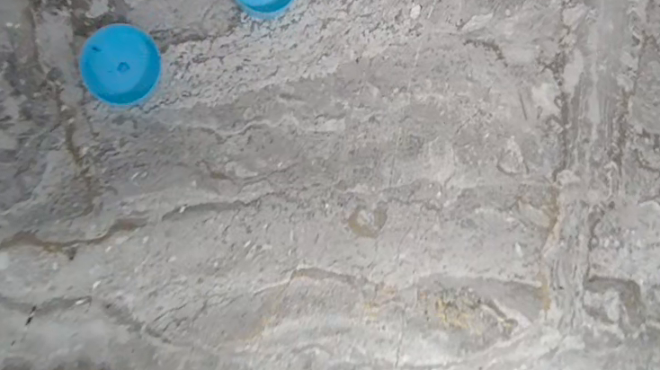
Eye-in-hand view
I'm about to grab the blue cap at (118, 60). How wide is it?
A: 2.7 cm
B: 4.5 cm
A
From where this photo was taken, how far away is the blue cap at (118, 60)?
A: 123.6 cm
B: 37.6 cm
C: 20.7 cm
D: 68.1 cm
C
